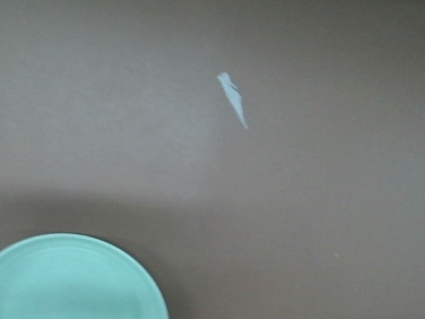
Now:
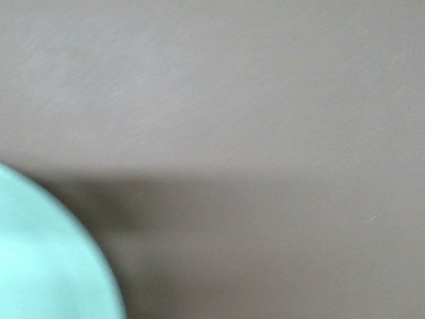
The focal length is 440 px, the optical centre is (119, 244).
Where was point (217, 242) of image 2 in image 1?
[220, 291]
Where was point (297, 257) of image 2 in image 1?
[261, 301]
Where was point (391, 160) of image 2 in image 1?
[311, 255]
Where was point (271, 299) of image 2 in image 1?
out of view
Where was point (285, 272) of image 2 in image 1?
[254, 308]
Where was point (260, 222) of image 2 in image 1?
[243, 282]
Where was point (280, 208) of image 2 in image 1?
[254, 276]
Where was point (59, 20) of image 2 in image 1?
[152, 176]
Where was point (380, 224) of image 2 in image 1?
[304, 287]
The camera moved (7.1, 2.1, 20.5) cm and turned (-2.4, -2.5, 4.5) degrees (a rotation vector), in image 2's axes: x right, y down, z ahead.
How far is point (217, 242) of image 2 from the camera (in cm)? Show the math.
Same point in image 1: (220, 291)
Lens distortion: small
Without the rotation = (220, 291) rotated by (2.4, 2.5, -4.5) degrees = (243, 264)
Disparity in x = 243 - 217 = 26 px
Pixels from centre = 243 - 119 = 124 px
Depth = (focal length × move right - pixels from centre × move ahead) / disparity = (440 × 7.1 - 124 × 20.5) / 26 = (3124 - 2542) / 26 = 582 / 26 = 22.4 cm
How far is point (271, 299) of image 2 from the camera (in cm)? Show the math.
Same point in image 1: out of view, so can't triangulate
Depth by eye ≈ 23.8 cm
